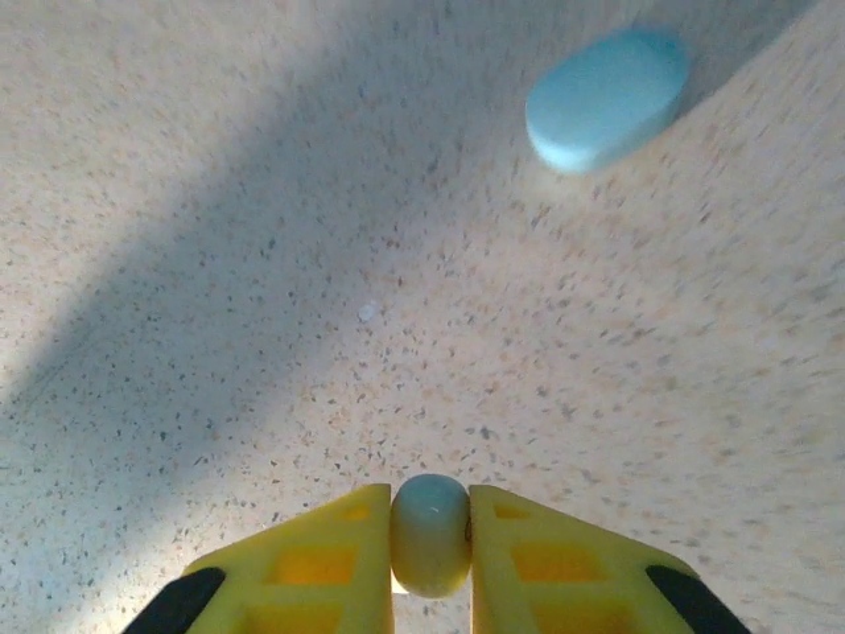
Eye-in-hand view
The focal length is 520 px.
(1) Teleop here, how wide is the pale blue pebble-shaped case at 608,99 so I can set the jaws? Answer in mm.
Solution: 41 millimetres wide.
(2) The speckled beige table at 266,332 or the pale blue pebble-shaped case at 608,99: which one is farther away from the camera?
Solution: The speckled beige table.
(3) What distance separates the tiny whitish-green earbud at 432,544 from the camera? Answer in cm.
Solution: The tiny whitish-green earbud at 432,544 sits about 8.3 centimetres away.
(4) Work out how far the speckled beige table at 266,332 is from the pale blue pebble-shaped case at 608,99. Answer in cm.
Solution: My estimate is 17.2 centimetres.
